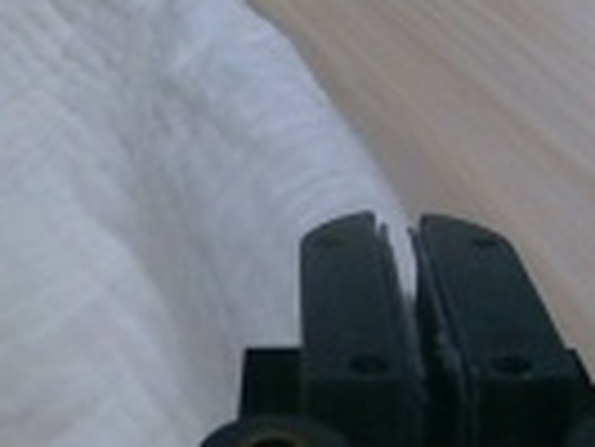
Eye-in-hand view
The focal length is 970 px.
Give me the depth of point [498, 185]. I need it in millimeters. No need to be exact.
Somewhere near 241 mm.

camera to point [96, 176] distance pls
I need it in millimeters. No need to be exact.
244 mm.

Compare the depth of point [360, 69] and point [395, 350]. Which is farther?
Point [360, 69] is deeper.

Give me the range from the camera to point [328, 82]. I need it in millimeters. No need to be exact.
It's 272 mm away.

